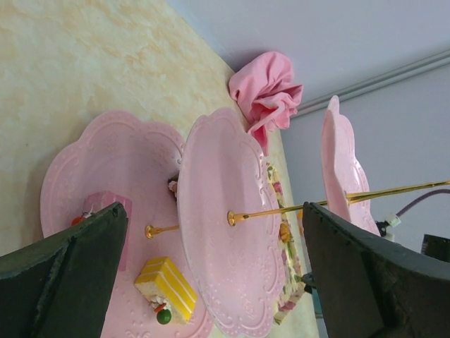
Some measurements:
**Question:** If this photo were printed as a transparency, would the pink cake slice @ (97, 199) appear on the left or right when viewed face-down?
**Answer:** Right.

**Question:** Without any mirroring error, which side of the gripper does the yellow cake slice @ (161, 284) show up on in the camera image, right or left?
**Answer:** Left.

